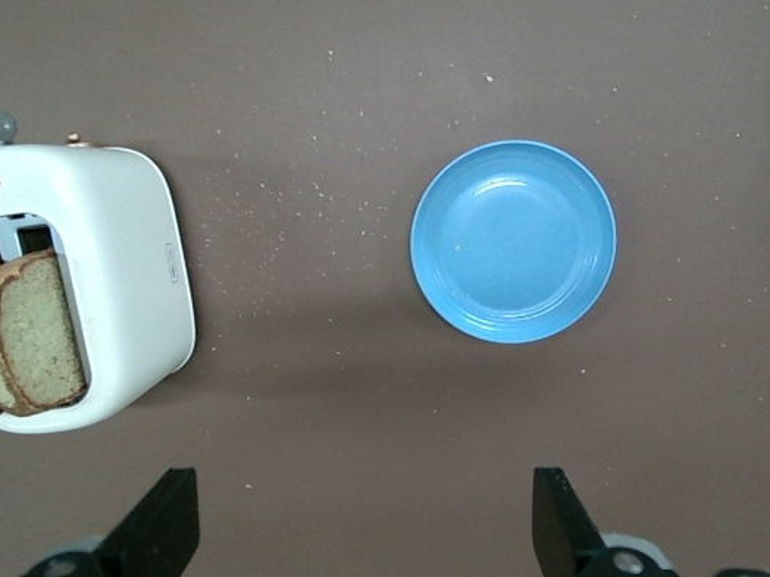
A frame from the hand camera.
The horizontal direction the blue plate near (x=513, y=229) must move in the image to reach the toaster is left.
The slice sits, compared with the blue plate near (x=513, y=229), to the left in the photo.
toward the blue plate near (x=513, y=229), the camera-relative depth direction for the slice: farther
Sliding the slice over to the toaster would move it in the image in this vertical direction: up.
